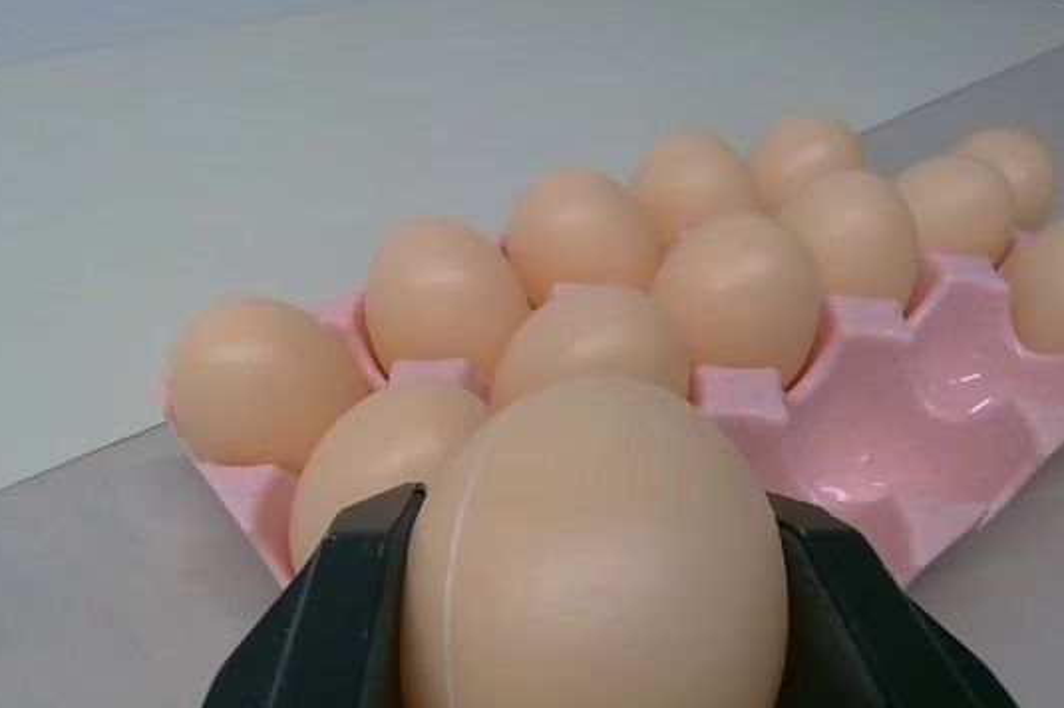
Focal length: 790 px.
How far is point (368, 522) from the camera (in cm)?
8.3
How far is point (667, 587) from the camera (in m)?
0.070
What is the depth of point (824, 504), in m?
0.174
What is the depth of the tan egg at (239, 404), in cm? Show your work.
Physical size: about 4.1 cm
Edges: (196, 456), (313, 318)
Size in the image = sqrt((313 - 196)^2 + (456 - 318)^2) = 181 px
Depth = focal length * physical size / size in the image = 790 * 4.1 / 181 = 17.9 cm
